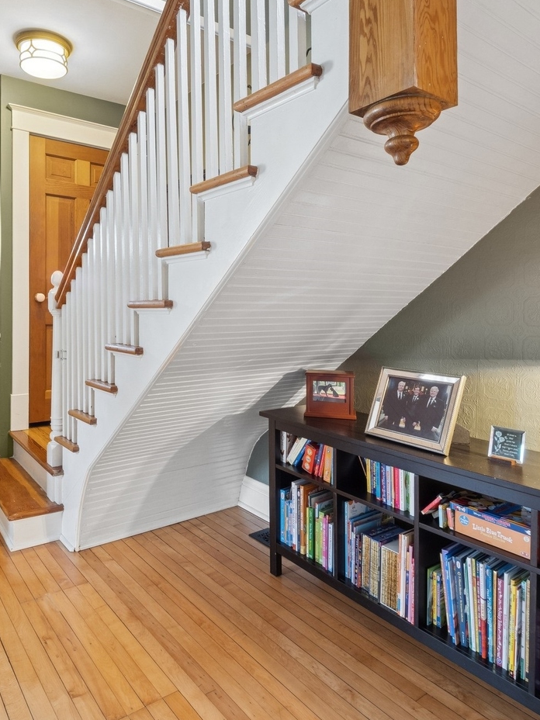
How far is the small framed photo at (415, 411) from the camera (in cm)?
153.6
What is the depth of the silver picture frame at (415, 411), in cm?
153.6
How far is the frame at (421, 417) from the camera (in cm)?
153.6
